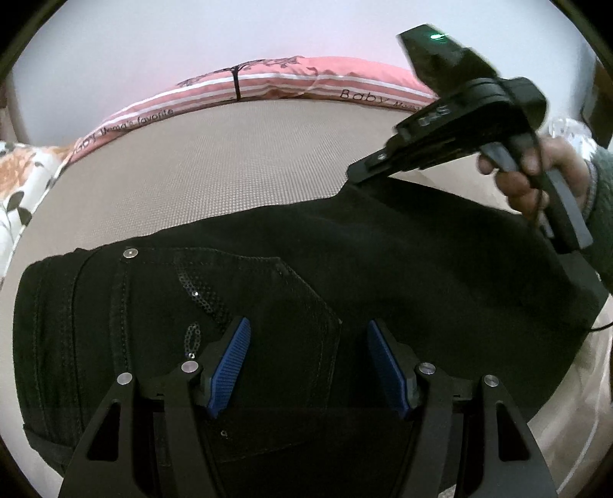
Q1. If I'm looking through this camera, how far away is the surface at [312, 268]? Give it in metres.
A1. 0.143

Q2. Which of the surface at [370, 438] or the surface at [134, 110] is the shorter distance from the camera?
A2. surface at [370, 438]

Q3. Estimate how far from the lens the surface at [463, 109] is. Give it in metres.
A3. 0.089

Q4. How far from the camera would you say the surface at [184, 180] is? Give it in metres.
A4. 0.207

